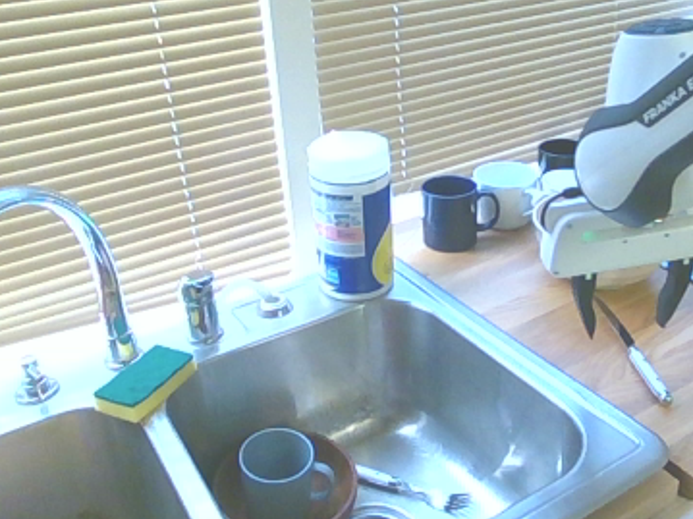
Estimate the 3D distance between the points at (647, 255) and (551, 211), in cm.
11.7
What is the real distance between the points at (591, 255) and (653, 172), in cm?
22.5
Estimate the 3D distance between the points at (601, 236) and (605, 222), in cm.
1.7
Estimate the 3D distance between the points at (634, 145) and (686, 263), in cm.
29.1
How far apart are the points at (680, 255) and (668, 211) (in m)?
0.218
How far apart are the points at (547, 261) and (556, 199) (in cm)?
6.6
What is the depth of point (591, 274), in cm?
78.9
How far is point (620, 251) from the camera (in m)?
0.771
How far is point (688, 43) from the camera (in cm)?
64.3
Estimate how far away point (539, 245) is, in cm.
78.4
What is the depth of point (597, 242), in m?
0.762
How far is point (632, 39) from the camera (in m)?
0.662
